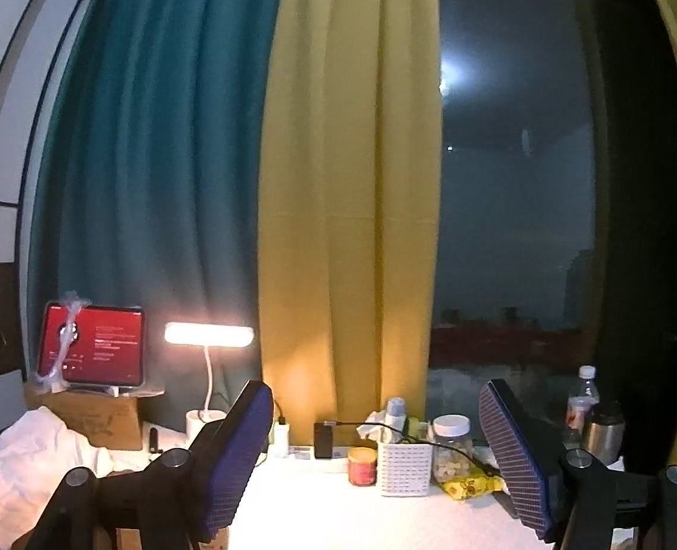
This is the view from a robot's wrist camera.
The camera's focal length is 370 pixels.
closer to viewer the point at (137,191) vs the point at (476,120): the point at (137,191)
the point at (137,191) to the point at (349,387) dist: 59 centimeters
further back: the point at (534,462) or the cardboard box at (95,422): the cardboard box at (95,422)
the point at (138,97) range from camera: 65 centimeters
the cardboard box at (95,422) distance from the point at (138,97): 67 centimeters
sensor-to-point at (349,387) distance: 70 centimeters
